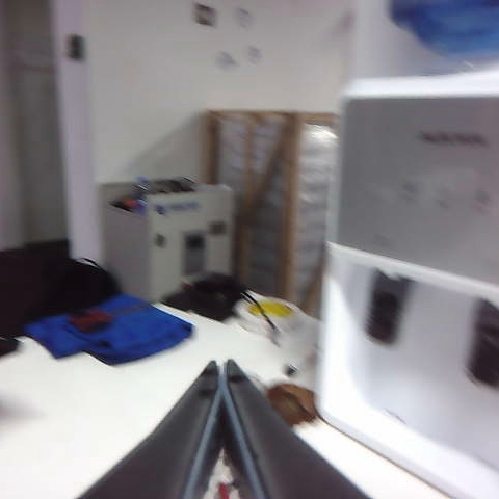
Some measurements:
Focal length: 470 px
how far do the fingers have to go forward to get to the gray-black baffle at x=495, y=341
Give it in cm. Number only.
25.1
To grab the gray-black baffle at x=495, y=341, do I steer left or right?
right
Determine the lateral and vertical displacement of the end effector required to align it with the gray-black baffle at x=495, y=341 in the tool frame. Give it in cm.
right by 24.8, down by 20.1
